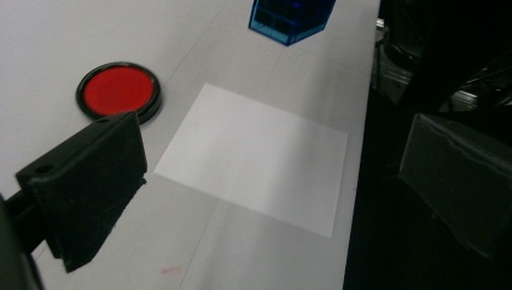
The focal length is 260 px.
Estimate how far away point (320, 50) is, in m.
0.316
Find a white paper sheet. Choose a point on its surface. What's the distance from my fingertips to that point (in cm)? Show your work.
Where the fingertips would meet: pixel (267, 133), depth: about 10.8 cm
White paper sheet: pixel (256, 156), depth: about 23.0 cm
Ahead = object depth - fingertip depth = 23.0 - 10.8 = 12.2 cm
Right of the fingertips: about -0.4 cm
Down from the fingertips: about 1.4 cm
Total distance = sqrt(ahead^2 + right^2 + down^2) = sqrt(12.2^2 + (-0.4)^2 + 1.4^2) = 12.3 cm
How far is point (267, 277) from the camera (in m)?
0.184
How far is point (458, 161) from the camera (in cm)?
6.1
